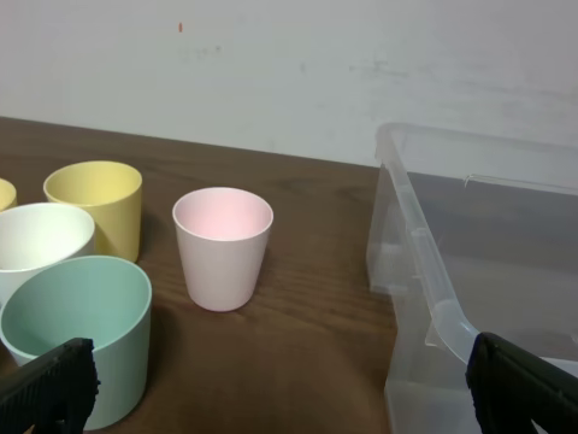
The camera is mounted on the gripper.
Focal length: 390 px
i wonder if the pink cup located at (222, 216) is wider than 2 in
Return JSON.
=> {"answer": true}
What distance separates the pink cup located at (222, 216) from the camera (inches)? Return JSON.
=> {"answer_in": 13.5}
What is the longest dimension of the pink cup located at (222, 216) (inches)? Return JSON.
=> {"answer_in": 3.9}
Out of the green cup located at (86, 297) and the container located at (511, 253), which one is the farther away? Return JSON.
=> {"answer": "container"}
